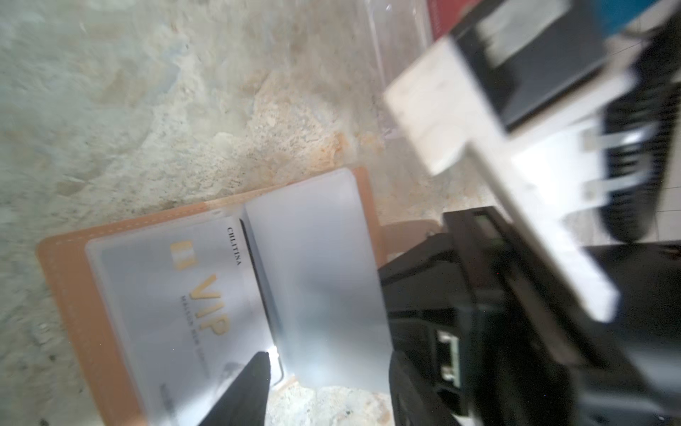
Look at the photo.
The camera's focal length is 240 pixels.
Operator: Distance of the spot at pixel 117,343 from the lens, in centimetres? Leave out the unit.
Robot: 10.1
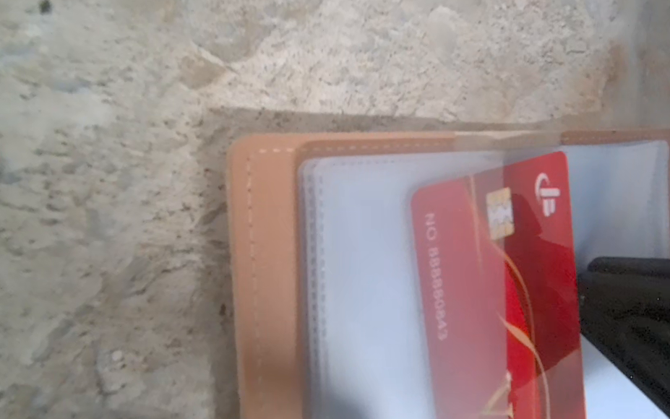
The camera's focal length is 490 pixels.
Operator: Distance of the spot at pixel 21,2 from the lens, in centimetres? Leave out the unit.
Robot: 7.4
